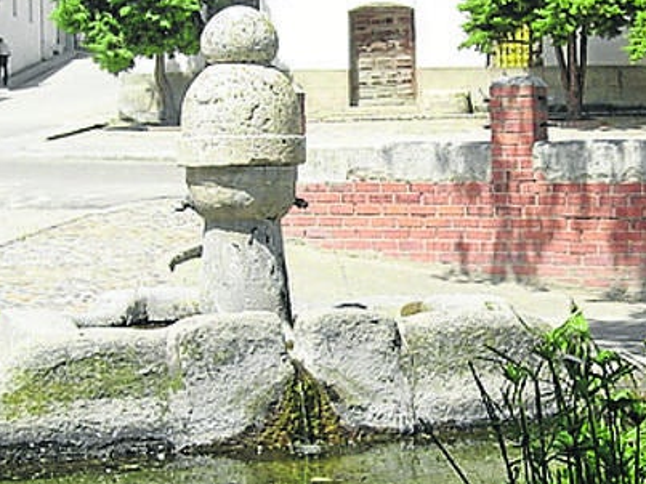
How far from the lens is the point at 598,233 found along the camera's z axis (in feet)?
40.9

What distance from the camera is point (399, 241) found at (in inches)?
526

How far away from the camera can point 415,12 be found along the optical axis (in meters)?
34.0

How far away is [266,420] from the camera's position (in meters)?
7.47

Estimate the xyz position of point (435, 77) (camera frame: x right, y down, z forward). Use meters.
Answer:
(2.37, -3.49, 33.75)

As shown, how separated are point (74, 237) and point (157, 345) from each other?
6.44 m

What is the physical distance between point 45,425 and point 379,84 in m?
27.6

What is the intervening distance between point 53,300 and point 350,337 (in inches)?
164

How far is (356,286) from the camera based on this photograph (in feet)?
41.2

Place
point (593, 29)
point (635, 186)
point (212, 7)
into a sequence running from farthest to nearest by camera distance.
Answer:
point (212, 7)
point (593, 29)
point (635, 186)

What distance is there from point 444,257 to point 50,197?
5.84m

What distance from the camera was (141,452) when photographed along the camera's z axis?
7.37 metres

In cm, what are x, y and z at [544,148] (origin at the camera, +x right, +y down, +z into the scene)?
(177, -75, 1272)

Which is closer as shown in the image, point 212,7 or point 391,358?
point 391,358

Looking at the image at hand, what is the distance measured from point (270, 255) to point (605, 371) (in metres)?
3.30

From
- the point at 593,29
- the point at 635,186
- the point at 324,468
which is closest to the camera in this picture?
the point at 324,468

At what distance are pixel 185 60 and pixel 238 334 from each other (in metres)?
27.9

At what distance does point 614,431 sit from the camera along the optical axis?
179 inches

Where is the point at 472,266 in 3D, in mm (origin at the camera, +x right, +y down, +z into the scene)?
(1227, 206, 13111)

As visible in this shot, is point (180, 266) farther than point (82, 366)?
Yes

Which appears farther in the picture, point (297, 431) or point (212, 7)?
point (212, 7)

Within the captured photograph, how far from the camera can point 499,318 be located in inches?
303

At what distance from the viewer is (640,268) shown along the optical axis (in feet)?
40.3
